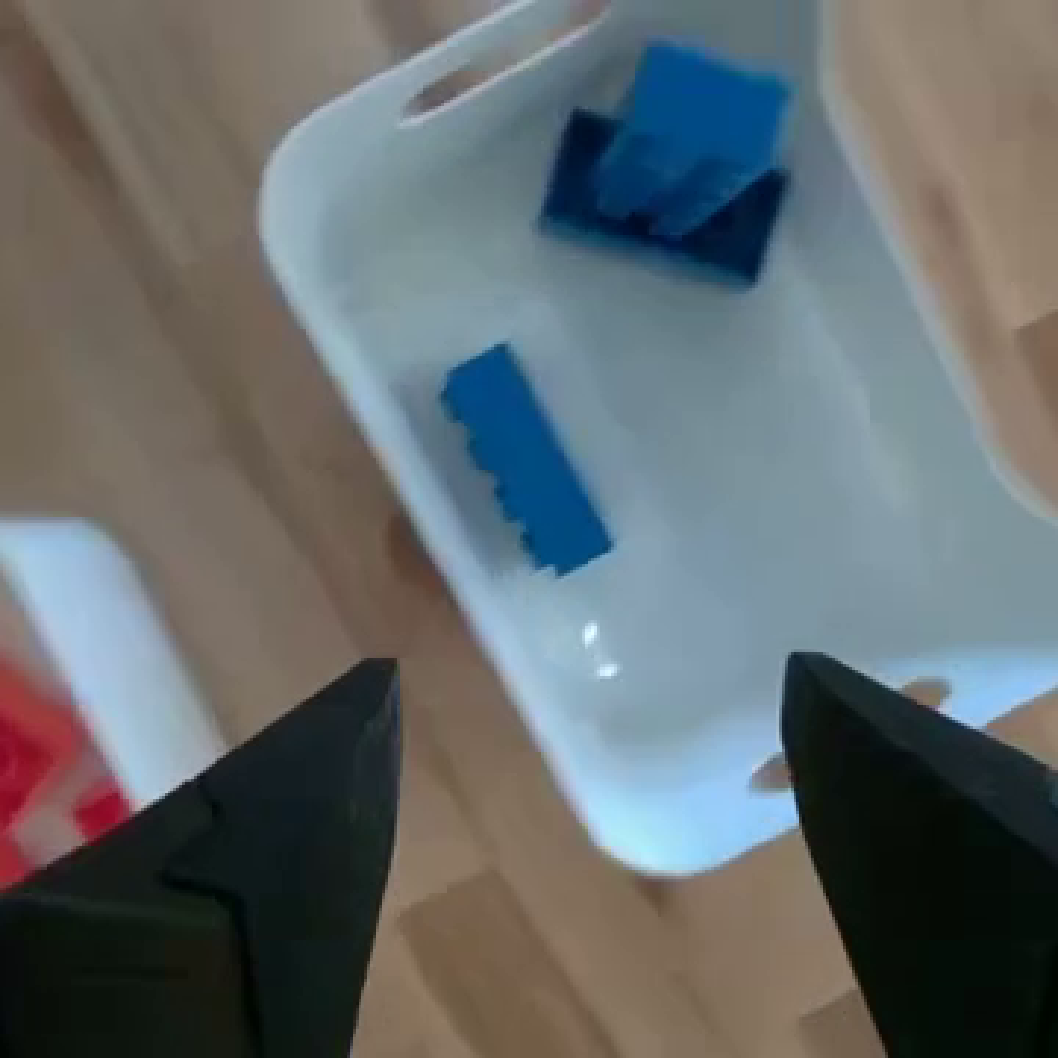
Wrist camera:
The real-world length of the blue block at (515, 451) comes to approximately 6.2 cm.
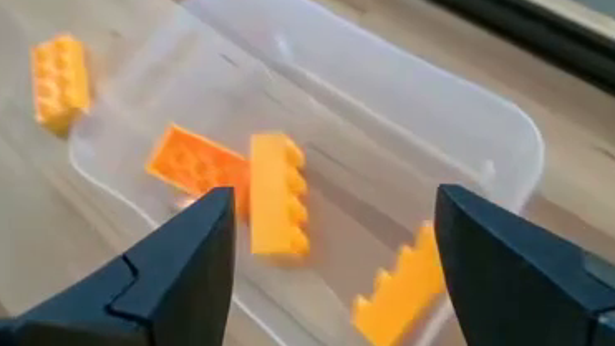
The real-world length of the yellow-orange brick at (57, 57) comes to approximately 7.2 cm.
